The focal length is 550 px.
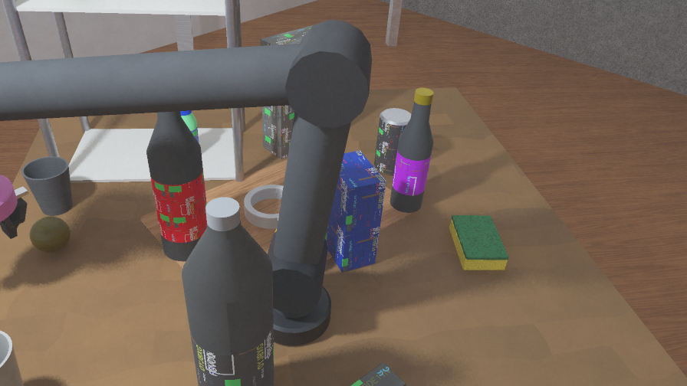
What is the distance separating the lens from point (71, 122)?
1191 mm

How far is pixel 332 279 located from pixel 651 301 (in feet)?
5.253

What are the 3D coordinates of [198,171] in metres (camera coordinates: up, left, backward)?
(0.032, 0.212, -0.796)

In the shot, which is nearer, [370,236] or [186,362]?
[186,362]

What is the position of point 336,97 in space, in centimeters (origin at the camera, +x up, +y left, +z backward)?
(9.3, 0.6, -53.3)

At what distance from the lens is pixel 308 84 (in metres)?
0.527

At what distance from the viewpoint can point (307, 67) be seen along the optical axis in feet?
1.696

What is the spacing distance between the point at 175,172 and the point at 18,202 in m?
0.208

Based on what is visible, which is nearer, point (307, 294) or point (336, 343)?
point (307, 294)

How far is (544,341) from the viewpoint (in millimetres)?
790

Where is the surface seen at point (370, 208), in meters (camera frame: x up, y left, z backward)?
(-0.023, -0.041, -0.816)

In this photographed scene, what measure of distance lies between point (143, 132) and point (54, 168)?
24.6 cm

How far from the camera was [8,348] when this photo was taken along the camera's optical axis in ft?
2.022

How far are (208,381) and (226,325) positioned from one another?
10.2 centimetres

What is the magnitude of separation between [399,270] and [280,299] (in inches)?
9.80

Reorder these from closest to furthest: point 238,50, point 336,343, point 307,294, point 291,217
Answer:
point 238,50 < point 291,217 < point 307,294 < point 336,343

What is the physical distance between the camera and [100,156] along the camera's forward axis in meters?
1.081

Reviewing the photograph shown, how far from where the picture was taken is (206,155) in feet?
3.644

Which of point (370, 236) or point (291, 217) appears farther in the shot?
point (370, 236)

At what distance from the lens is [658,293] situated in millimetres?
2003

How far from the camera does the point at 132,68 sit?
0.550 m

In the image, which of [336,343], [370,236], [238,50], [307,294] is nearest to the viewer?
[238,50]

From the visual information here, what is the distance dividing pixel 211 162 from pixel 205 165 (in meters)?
0.013
